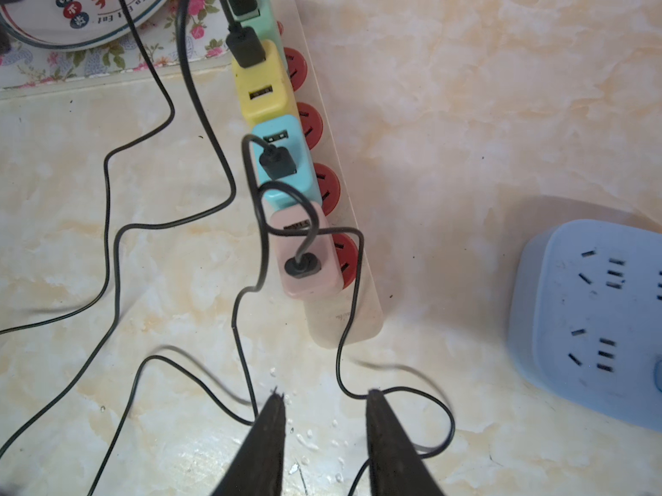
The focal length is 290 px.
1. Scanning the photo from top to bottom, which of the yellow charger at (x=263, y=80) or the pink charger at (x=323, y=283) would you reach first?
the yellow charger
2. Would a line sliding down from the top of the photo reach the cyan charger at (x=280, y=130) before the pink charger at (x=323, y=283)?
yes
